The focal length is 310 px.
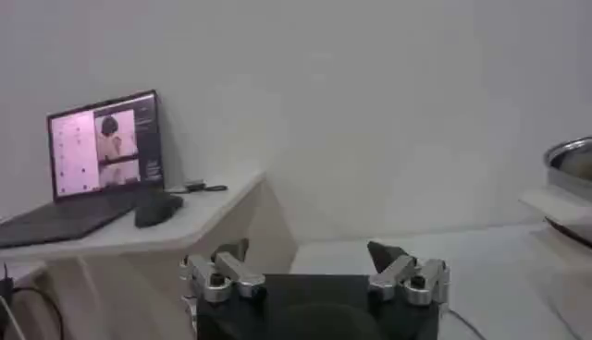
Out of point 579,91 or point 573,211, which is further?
point 579,91

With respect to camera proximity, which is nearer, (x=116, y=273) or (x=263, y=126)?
(x=263, y=126)

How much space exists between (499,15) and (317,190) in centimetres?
50.8

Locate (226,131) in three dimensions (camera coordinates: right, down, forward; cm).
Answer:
(-17.3, -10.3, 74.6)

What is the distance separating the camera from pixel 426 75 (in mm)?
632

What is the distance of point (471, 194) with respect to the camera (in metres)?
0.668

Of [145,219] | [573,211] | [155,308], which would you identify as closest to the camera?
[573,211]

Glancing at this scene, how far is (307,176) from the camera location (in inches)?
28.75

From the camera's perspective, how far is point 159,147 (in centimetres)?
74.3

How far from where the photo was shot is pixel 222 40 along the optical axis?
2.287 ft

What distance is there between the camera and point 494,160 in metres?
0.645

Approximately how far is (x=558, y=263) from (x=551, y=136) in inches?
16.36

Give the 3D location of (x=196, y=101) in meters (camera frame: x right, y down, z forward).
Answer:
(-0.245, -0.178, 0.744)

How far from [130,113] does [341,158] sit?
539mm

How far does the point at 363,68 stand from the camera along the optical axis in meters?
0.652

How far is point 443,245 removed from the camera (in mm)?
639

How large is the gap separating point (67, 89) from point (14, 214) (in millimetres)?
450

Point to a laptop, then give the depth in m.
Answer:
(88, 170), 0.790 m
